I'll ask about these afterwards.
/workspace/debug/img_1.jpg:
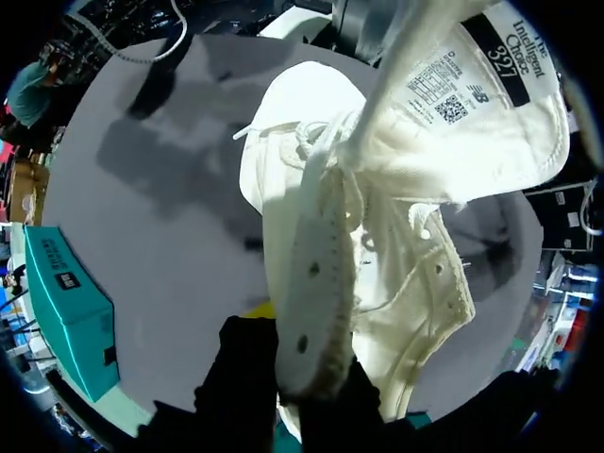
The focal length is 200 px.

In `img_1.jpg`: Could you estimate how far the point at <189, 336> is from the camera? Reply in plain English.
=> About 0.249 meters from the camera.
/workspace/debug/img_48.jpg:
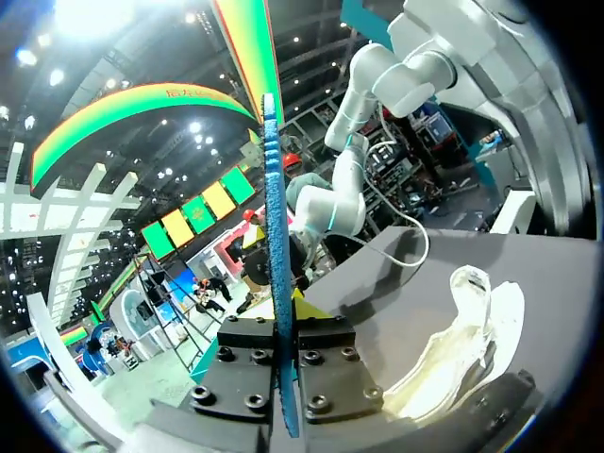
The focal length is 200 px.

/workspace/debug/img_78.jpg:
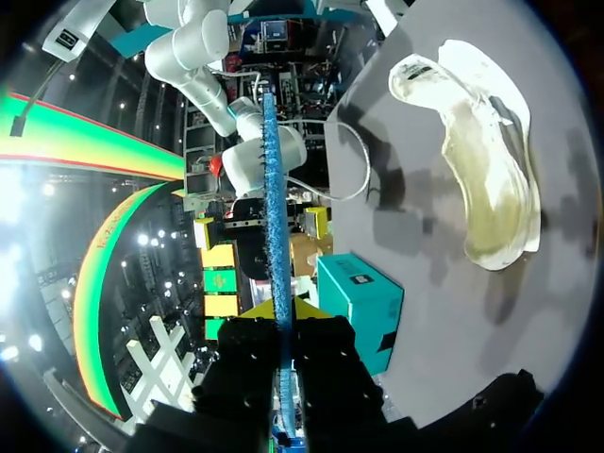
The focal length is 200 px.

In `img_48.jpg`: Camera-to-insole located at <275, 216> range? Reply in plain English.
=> Close to 0.082 meters.
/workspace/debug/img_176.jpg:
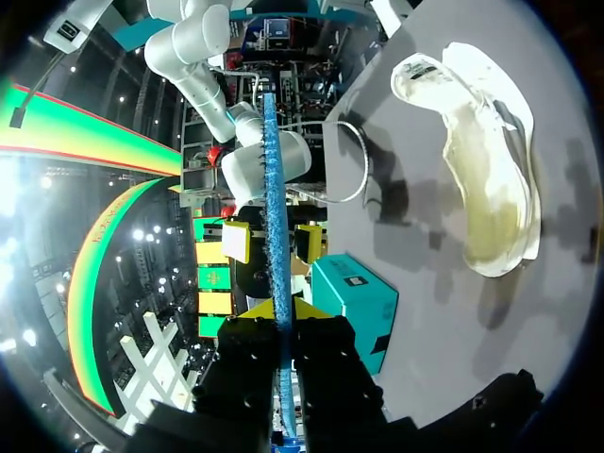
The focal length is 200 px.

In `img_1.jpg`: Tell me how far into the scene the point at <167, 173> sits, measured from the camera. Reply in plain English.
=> 0.254 meters from the camera.
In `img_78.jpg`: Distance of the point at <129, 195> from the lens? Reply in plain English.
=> I'd say 3.984 meters.
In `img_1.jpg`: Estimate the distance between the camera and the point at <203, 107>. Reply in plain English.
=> Looks like 0.255 meters.
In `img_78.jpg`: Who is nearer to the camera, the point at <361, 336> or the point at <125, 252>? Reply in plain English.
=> It looks like the point at <361, 336> is nearer.
